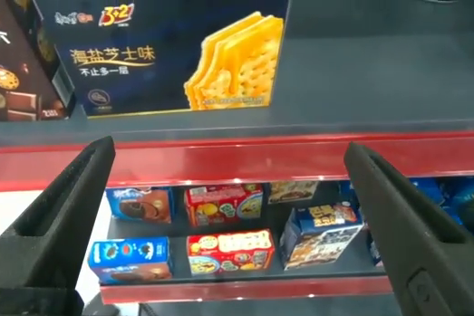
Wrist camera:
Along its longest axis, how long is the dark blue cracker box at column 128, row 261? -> 13.0 centimetres
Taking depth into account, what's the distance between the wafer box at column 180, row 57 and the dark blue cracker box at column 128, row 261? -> 37.6 centimetres
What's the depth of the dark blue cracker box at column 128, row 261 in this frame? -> 47.7 centimetres
